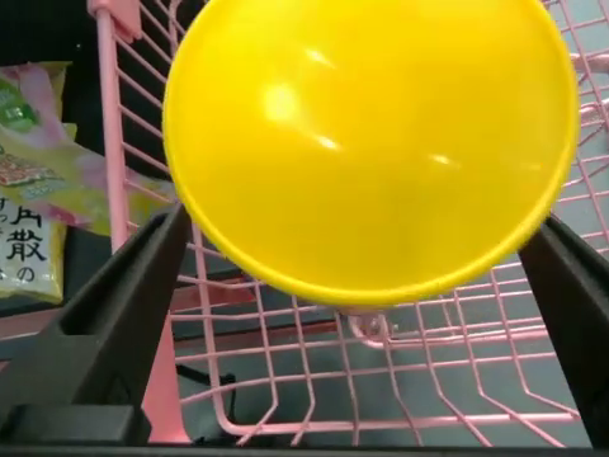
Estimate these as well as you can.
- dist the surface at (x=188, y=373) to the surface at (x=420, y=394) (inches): 19.2
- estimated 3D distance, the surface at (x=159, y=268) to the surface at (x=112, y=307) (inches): 0.7
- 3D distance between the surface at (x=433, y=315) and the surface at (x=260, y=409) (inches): 16.8
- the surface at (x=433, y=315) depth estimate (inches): 29.8
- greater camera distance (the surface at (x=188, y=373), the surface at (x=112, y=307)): surface at (x=188, y=373)
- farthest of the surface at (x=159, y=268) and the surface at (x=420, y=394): surface at (x=420, y=394)
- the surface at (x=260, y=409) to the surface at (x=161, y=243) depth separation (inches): 31.5
